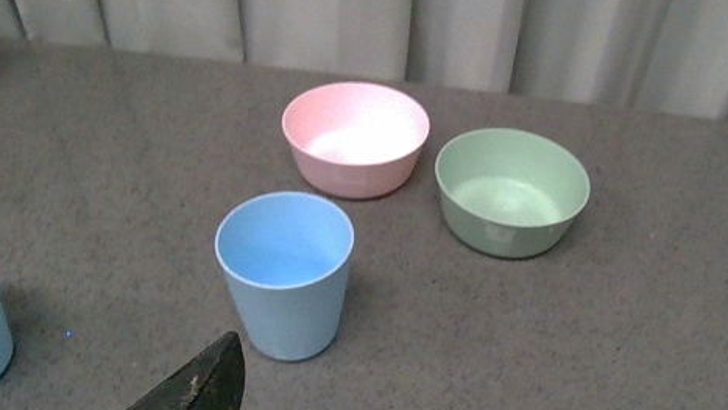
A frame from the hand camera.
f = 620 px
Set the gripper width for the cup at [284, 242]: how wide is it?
2.5 in

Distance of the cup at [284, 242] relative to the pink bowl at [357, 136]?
7.7 in

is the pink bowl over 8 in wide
no

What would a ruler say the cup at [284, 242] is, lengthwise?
4.0 in

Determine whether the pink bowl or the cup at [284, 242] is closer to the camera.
the cup

